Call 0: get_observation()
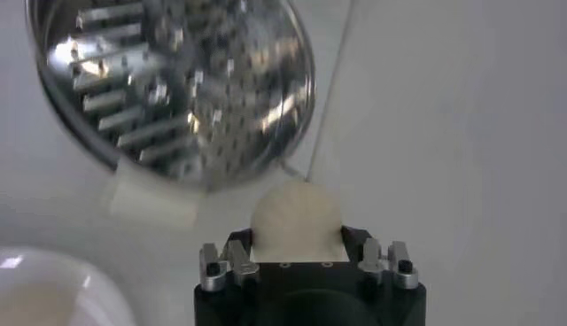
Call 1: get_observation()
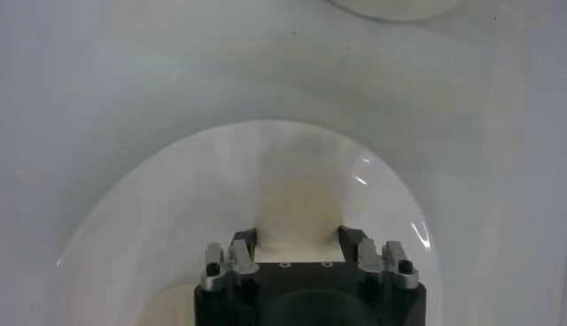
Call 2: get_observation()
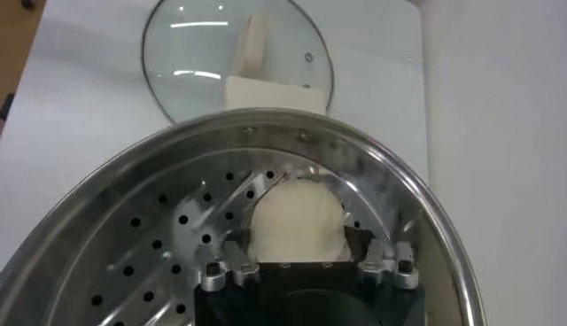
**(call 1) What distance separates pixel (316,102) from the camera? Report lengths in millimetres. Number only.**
254

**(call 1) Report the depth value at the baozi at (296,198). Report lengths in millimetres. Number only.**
243

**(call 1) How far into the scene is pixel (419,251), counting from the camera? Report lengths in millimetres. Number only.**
267

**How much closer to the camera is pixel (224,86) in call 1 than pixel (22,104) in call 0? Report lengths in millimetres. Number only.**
150

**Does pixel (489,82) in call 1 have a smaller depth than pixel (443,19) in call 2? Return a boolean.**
true

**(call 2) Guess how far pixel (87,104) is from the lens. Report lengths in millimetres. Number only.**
357

